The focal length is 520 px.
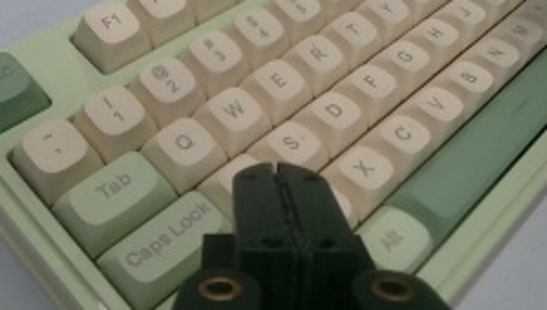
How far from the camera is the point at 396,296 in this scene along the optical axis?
71mm

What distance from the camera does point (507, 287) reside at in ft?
0.543

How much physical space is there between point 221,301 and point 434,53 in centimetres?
14.2

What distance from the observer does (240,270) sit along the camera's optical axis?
77 mm

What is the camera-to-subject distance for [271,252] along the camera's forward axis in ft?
0.251

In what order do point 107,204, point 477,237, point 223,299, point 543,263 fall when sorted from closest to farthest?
point 223,299 → point 107,204 → point 477,237 → point 543,263

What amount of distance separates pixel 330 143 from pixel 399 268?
41 mm

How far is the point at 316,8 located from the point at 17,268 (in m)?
0.127

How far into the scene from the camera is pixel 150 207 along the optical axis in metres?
0.130

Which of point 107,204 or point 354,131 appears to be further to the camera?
point 354,131

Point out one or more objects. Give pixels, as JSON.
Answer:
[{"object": "key", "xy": [230, 181]}]

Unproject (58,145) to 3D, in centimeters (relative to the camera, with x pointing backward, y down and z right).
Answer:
(-12.8, -0.2, -5.6)

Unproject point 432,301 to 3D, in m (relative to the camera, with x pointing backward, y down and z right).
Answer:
(-0.069, 0.019, 0.021)

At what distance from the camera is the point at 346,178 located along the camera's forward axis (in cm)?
14.4

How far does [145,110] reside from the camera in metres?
0.142

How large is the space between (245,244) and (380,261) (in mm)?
64

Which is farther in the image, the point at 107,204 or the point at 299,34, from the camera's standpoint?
the point at 299,34

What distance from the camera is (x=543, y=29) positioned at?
20.0 centimetres
